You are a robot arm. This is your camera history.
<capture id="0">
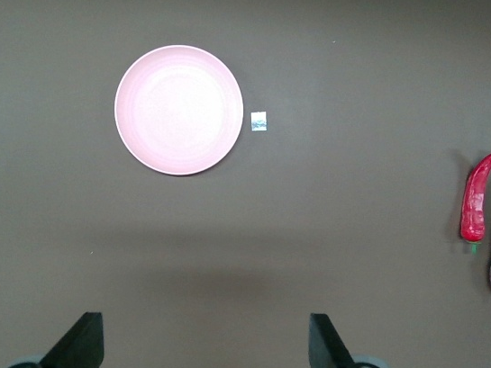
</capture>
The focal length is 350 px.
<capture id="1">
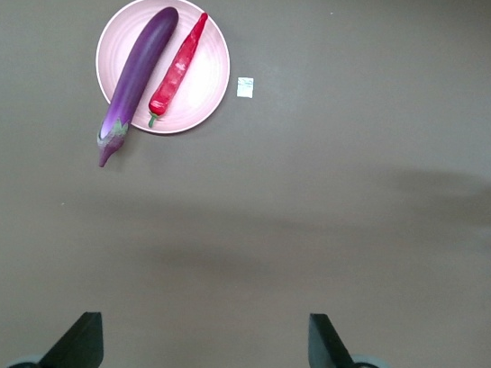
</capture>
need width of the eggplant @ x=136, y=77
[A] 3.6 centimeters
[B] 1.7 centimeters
[A] 3.6 centimeters
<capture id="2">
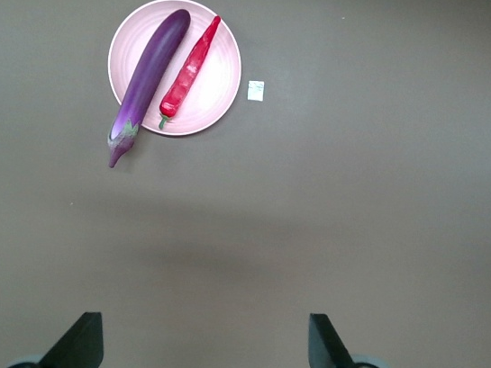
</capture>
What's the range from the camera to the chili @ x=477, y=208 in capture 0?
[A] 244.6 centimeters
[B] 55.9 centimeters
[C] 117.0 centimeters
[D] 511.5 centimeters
[B] 55.9 centimeters
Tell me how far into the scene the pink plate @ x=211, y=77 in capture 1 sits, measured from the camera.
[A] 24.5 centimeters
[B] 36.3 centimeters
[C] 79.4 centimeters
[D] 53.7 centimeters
[D] 53.7 centimeters
